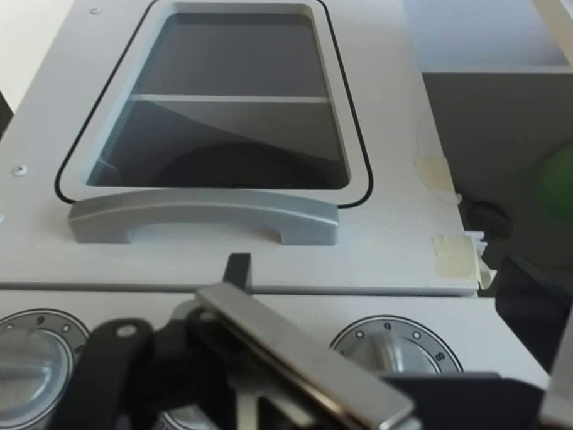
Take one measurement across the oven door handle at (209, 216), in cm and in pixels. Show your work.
True span ≈ 12.3 cm
Endpoints: (68, 215), (338, 217)
Apparent span = √((338 − 68)² + (217 − 215)²) = 270 px
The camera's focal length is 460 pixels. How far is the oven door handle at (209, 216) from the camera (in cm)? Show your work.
Depth = focal length × true span / apparent span = 460 × 12.3 / 270 = 21.0 cm
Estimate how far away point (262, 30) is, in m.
0.353
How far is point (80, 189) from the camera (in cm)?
24.3
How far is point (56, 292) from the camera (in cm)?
20.8
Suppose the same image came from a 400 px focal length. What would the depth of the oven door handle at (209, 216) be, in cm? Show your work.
Depth = focal length × true span / apparent span = 400 × 12.3 / 270 = 18.2 cm
